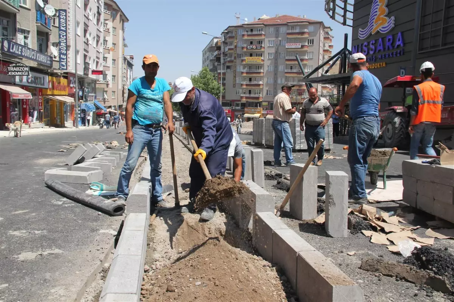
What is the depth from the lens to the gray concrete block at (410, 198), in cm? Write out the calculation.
Edge pixels: (403, 188), (415, 207)
Physical span parallel to the image plane: about 28.5 cm
Span in the image = sqrt((415 - 403)^2 + (207 - 188)^2) = 22 px
Focal length: about 390 px
Depth = focal length * physical span / span in the image = 390 * 28.5 / 22 = 505.2 cm
